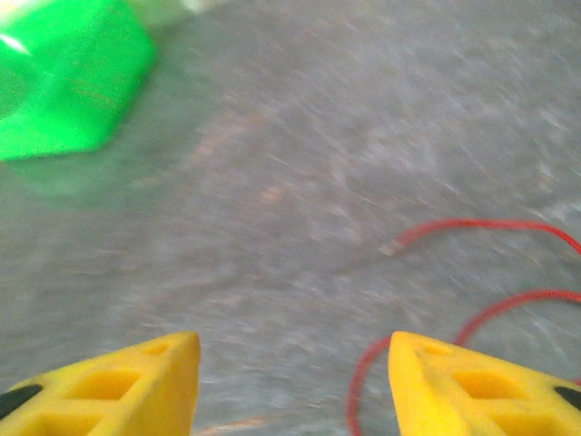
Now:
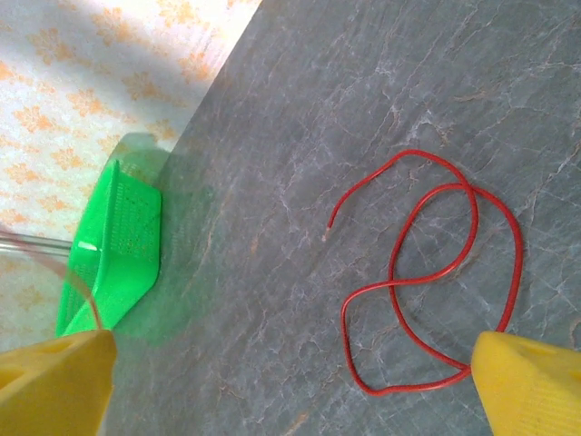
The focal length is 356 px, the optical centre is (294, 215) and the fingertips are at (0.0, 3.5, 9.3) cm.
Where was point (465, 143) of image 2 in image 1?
out of view
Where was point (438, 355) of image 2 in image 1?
out of view
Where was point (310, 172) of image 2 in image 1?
[392, 164]
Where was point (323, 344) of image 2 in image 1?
[322, 362]
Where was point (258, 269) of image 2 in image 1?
[264, 224]
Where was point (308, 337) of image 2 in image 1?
[302, 341]
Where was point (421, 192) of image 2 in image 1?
[538, 281]
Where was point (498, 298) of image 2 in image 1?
out of view
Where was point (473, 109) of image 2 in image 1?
out of view
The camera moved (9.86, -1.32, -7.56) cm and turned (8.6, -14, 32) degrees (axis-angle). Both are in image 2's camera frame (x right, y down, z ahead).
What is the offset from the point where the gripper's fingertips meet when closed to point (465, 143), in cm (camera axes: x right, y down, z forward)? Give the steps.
Same point in image 1: out of view, so can't triangulate
Estimated depth ≈ 21.1 cm
Right of the camera ≈ 10.3 cm
Down from the camera ≈ -4.3 cm
Offset = (right, down, depth) − fingertips = (10.3, -4.3, 21.1) − (0.0, 3.5, 9.3) = (10.3, -7.8, 11.8) cm
Between the fingers? no
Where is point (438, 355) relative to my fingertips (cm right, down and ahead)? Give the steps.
Same point in image 1: out of view, so can't triangulate
Estimated depth ≈ 18.6 cm
Right of the camera = (x − centre x) × depth / focal length = (438 − 294) × 18.6 / 356 = 7.5 cm
Down from the camera = (y − centre y) × depth / focal length = (355 − 215) × 18.6 / 356 = 7.3 cm
Offset = (right, down, depth) − fingertips = (7.5, 7.3, 18.6) − (0.0, 3.5, 9.3) = (7.5, 3.8, 9.3) cm
Between the fingers? no
